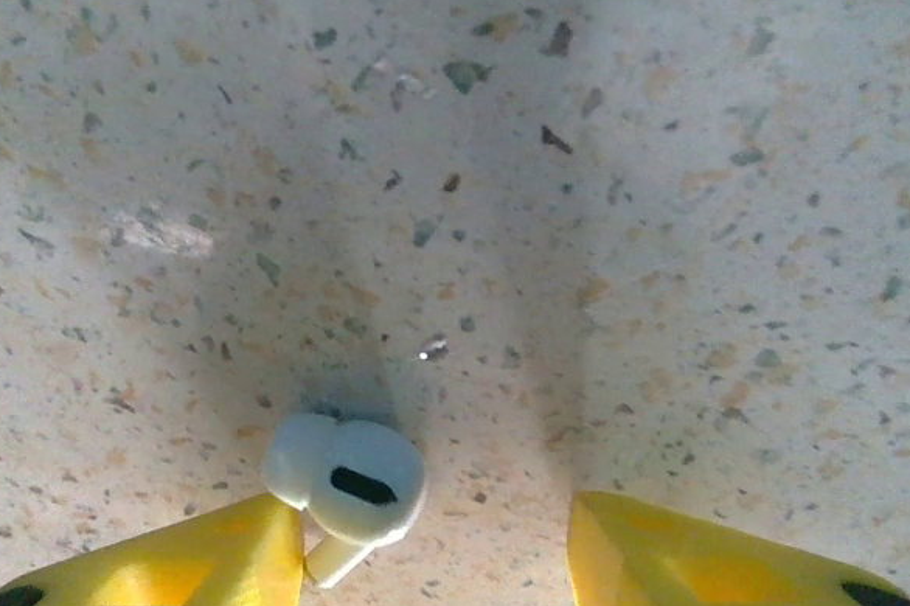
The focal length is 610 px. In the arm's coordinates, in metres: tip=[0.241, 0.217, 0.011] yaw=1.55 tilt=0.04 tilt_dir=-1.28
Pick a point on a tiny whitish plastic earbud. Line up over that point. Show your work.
Tiny whitish plastic earbud: pixel (347, 480)
Spot straight below the gripper: (435, 514)
Gap right in the picture ≈ -0.011 m
Gap up in the picture ≈ 0.016 m
Picture right, in the arm's axes = (cos(yaw), sin(yaw)) = (cos(1.55), sin(1.55)) = (0.021, 1.000)
Picture up, in the arm's axes = (-sin(yaw), cos(yaw)) = (-1.000, 0.021)
Move = gap right · picture right + gap up · picture up = -0.011 · (0.021, 1.000) + 0.016 · (-1.000, 0.021) = (-0.016, -0.011) m
Goal = tip + move = (0.241, 0.217) + (-0.016, -0.011) = (0.225, 0.206) m
Distance to move = √((-0.016)² + (-0.011)²) = 0.019 m
Lined up before the move (within 0.02 m)? 0.019 < 0.02, so yes
